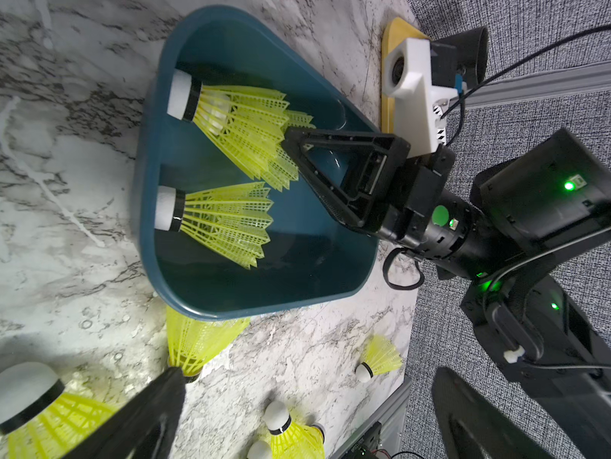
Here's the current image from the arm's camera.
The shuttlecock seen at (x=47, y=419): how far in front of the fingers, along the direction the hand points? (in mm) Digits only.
13
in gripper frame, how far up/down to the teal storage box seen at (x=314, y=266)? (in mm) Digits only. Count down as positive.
79
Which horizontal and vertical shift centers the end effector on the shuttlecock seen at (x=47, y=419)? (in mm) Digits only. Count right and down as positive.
-128, 47
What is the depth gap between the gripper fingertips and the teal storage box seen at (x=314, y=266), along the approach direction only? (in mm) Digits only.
188
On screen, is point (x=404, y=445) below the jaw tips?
Yes.
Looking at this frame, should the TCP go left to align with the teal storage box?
No.
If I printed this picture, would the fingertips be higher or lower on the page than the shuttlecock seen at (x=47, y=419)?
Higher.
